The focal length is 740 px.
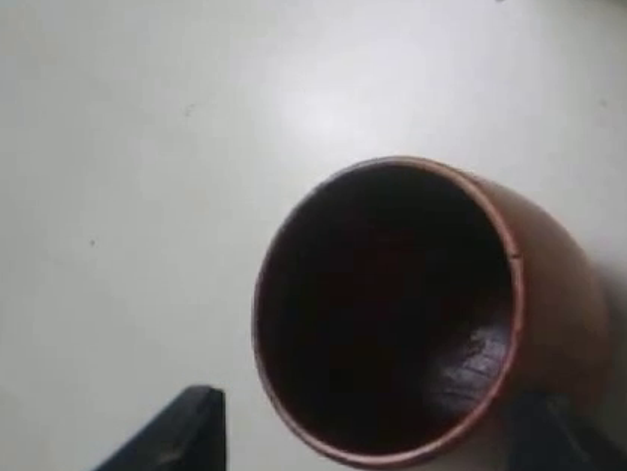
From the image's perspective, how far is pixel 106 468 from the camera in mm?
91

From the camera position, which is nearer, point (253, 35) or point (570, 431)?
point (570, 431)

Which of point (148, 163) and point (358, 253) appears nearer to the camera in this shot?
point (358, 253)

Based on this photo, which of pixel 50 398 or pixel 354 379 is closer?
pixel 354 379

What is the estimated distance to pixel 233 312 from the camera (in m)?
0.277

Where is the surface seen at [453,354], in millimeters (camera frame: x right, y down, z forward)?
(41, 34, 212)

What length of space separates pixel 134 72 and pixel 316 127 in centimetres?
10.8

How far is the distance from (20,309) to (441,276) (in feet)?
0.704

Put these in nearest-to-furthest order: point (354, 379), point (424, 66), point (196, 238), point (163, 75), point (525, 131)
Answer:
point (354, 379), point (525, 131), point (424, 66), point (196, 238), point (163, 75)

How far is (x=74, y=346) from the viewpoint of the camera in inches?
12.60

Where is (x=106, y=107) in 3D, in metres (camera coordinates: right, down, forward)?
(-0.093, -0.058, 0.346)

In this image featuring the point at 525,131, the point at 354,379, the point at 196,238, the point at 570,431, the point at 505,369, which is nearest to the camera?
the point at 570,431

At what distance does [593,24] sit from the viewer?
224 millimetres

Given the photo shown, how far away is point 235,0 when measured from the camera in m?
0.316

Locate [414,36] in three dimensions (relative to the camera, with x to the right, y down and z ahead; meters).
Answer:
(0.036, -0.070, 0.261)

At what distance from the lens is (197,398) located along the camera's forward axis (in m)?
0.111

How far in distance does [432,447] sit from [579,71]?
0.136 meters

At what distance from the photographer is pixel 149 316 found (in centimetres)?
30.0

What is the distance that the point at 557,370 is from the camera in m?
0.149

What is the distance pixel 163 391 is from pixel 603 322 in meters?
0.174

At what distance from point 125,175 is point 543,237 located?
0.216m

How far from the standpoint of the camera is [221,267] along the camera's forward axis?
286 mm

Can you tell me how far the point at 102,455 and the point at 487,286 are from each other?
0.172 metres
